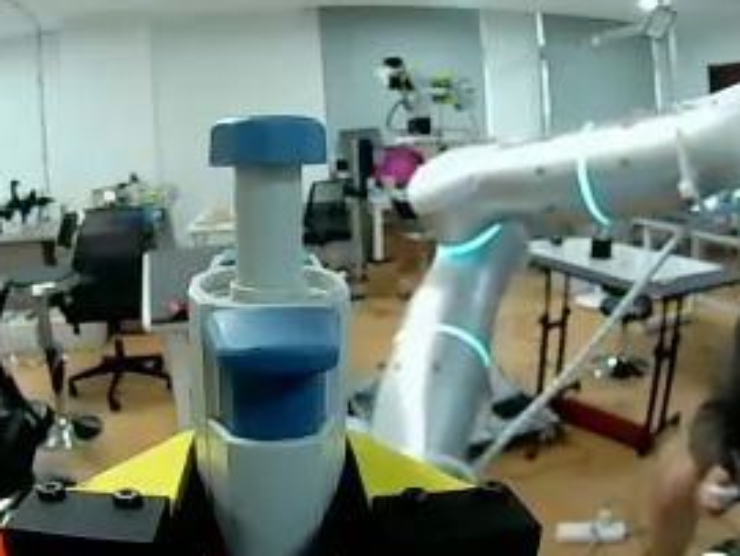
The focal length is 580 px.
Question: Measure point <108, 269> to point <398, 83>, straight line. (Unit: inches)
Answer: around 70.6 inches

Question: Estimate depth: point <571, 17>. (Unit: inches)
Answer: around 224.6 inches

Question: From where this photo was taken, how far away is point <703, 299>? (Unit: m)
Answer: around 4.140 meters

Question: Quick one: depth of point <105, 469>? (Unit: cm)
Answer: around 215.3 centimeters

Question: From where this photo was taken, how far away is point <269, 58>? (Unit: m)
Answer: around 4.964 meters

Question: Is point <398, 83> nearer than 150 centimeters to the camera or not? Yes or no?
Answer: no

